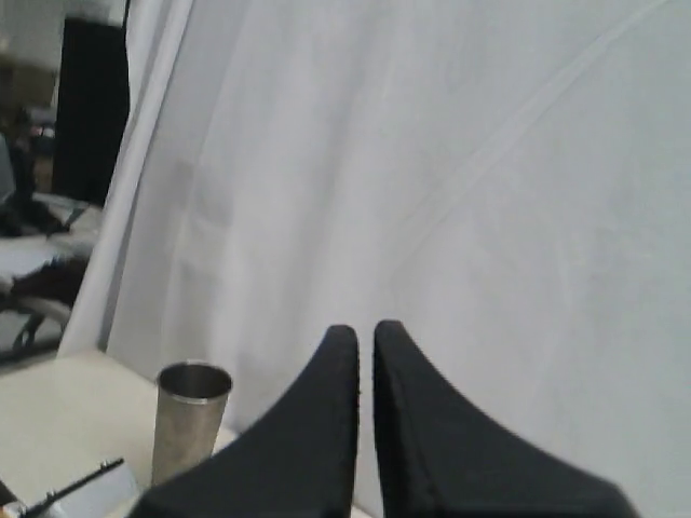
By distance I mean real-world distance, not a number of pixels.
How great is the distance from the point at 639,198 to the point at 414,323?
0.275 meters

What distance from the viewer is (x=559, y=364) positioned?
0.582 m

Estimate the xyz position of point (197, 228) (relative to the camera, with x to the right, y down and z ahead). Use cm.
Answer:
(-20.5, -1.3, 74.0)

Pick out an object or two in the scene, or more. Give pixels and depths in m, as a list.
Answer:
- cup (191,414): 0.624 m

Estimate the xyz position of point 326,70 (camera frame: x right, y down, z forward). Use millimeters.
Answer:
(-22, -196, 627)

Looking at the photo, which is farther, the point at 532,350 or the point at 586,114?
the point at 532,350

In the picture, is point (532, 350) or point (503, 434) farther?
point (532, 350)

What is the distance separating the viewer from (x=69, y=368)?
2.736ft

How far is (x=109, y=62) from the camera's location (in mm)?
1123

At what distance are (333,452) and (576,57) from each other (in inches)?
21.69

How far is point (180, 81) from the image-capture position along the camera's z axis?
704 mm

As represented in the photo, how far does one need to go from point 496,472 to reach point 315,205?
609 mm

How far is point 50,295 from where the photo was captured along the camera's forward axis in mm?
1026

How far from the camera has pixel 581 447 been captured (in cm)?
58.7

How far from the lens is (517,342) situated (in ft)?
1.958

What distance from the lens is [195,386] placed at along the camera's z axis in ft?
2.208

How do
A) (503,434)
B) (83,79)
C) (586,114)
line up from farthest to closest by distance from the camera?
(83,79) → (586,114) → (503,434)

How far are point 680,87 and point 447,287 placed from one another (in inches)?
11.78
